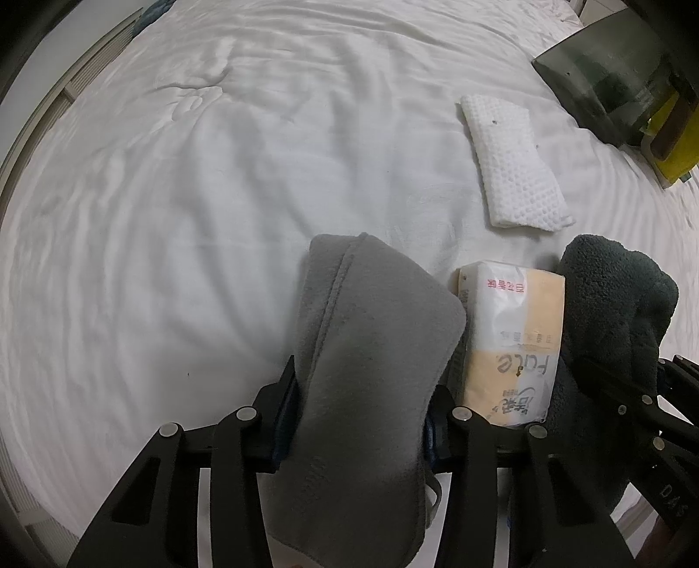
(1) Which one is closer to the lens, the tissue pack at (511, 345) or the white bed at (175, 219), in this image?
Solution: It looks like the tissue pack is nearer.
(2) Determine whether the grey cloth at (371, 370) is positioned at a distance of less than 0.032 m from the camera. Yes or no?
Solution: No.
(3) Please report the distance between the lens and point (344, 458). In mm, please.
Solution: Approximately 71 mm.
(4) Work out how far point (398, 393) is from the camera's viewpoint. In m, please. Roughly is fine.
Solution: Roughly 0.08 m.
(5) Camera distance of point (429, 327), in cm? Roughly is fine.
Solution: It's 9 cm away.
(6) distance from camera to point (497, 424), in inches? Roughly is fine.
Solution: About 3 in.
